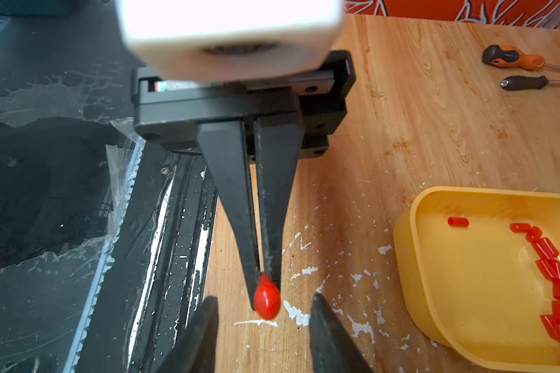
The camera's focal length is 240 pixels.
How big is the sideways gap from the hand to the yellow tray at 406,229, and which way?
6.3 in right
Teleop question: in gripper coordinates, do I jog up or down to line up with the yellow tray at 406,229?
down
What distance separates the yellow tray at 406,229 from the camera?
roughly 10.7 in
